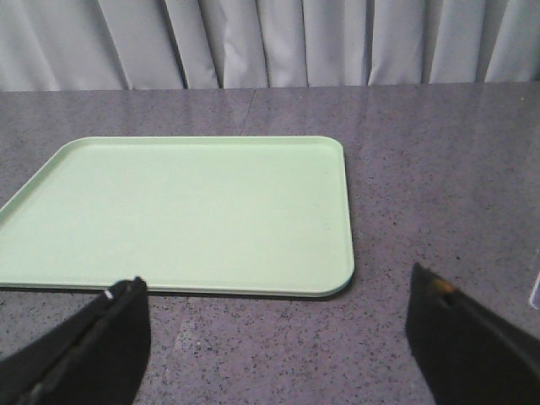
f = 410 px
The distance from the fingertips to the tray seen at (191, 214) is 0.33 m.
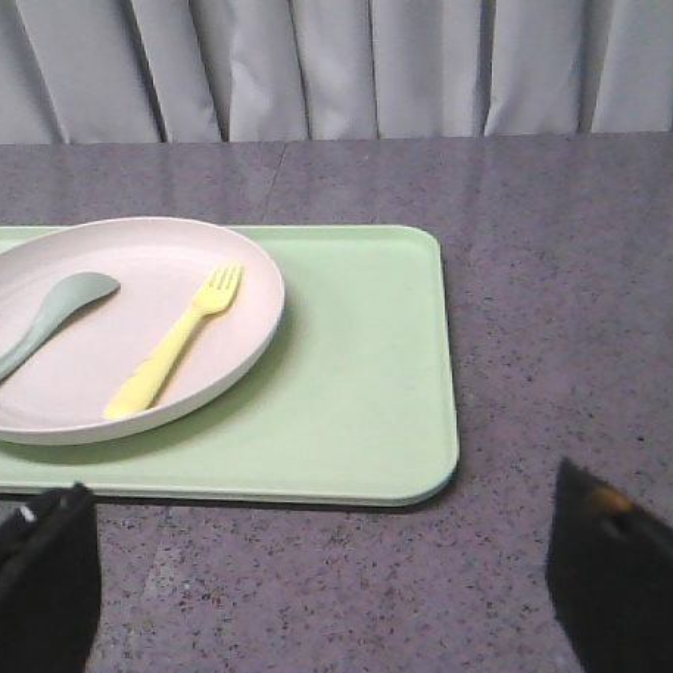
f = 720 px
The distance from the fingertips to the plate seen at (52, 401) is 0.33 m.
